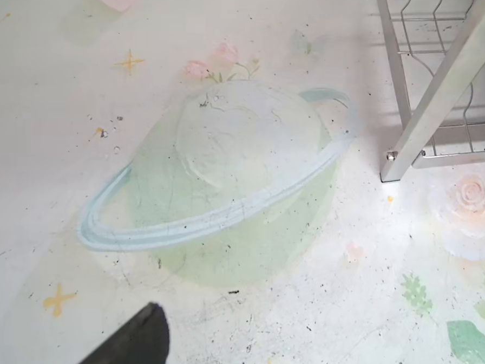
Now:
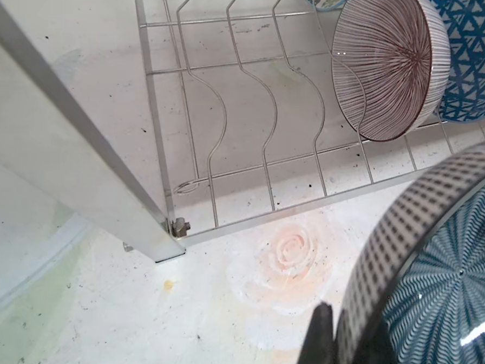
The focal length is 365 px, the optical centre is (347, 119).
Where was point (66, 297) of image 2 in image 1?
[329, 192]
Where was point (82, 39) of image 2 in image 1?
[328, 28]
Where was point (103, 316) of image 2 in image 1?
[351, 209]
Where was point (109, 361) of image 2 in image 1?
[356, 237]
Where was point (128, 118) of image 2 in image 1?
[359, 84]
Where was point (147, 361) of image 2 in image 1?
[379, 243]
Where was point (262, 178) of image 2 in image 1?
[450, 138]
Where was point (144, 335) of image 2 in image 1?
[376, 226]
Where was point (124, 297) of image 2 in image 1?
[363, 200]
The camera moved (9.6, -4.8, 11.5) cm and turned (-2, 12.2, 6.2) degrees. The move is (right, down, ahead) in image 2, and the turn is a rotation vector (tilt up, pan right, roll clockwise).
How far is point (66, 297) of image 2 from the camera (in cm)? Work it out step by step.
Match in image 1: (329, 192)
Lens distortion: small, but non-square pixels can throw off triangulation
Estimated depth ≈ 23.7 cm
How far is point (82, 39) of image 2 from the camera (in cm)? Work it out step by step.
Match in image 1: (328, 28)
Lens distortion: small, but non-square pixels can throw off triangulation
Estimated depth ≈ 30.6 cm
